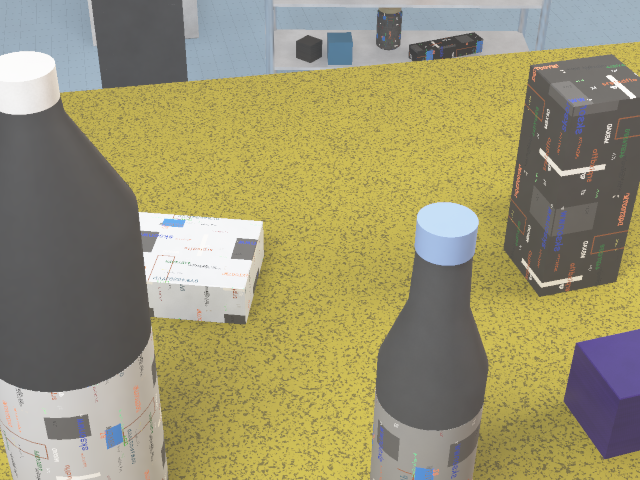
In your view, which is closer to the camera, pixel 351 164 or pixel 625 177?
pixel 625 177

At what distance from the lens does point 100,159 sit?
0.483m

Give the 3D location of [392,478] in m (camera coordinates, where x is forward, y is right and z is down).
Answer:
(0.575, 0.041, 0.134)

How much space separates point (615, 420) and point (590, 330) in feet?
0.449

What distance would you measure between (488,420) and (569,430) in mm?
55

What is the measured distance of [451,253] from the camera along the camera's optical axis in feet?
1.613

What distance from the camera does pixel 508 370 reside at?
747mm

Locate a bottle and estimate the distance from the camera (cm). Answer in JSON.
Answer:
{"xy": [432, 360], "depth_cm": 52.3}

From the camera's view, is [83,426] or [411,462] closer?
[83,426]

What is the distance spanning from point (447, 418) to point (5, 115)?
0.269 m

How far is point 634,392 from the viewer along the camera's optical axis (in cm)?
65.0

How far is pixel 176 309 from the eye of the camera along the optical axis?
783mm

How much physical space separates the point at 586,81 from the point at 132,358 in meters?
0.406

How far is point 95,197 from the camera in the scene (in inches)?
18.54

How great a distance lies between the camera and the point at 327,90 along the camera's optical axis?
1.096 metres

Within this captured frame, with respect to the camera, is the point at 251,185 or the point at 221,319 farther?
the point at 251,185

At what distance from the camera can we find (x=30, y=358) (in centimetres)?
49.3

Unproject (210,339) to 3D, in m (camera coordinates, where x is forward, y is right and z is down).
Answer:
(0.771, -0.083, 0.075)
